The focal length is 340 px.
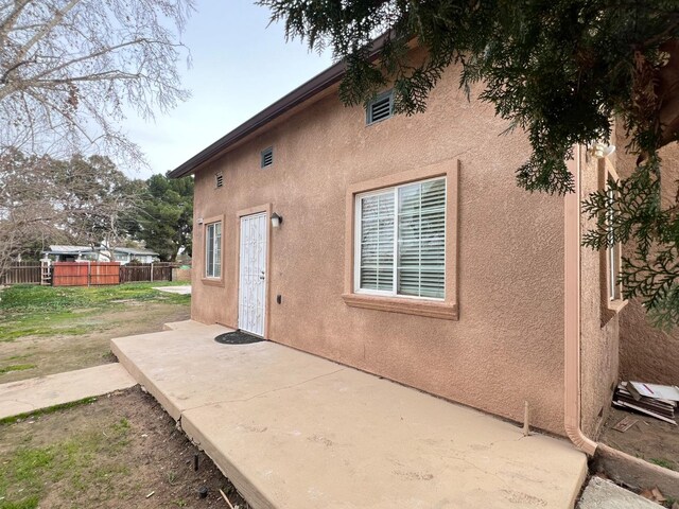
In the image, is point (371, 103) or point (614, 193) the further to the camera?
point (371, 103)

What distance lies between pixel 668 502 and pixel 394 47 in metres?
3.76

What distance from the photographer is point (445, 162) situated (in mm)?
3785

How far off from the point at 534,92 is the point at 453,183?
102 inches

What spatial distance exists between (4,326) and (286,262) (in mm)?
9419

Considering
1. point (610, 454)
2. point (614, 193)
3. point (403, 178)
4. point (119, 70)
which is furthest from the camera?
point (119, 70)

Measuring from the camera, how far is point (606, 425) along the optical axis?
381 cm

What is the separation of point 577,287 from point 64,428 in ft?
17.3

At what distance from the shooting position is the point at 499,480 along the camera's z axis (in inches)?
91.9

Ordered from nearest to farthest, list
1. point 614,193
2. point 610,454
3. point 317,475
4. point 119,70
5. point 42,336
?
1. point 614,193
2. point 317,475
3. point 610,454
4. point 119,70
5. point 42,336

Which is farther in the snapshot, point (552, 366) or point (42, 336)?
point (42, 336)

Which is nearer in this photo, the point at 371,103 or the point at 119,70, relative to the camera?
the point at 371,103

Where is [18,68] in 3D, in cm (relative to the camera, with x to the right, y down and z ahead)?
(-574, -333, 603)

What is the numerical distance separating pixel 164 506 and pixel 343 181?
409 cm

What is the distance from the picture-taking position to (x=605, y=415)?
12.8 ft

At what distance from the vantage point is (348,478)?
7.68ft

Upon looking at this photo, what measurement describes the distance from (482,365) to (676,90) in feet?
9.62

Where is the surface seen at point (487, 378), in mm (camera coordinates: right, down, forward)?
(1488, 1243, 3393)

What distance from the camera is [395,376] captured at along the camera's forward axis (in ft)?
13.9

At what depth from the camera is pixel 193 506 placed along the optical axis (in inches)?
98.7

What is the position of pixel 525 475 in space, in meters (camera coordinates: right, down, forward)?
(1.33, 1.58, 2.41)

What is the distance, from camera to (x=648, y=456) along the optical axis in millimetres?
3160

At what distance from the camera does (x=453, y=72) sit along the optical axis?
148 inches
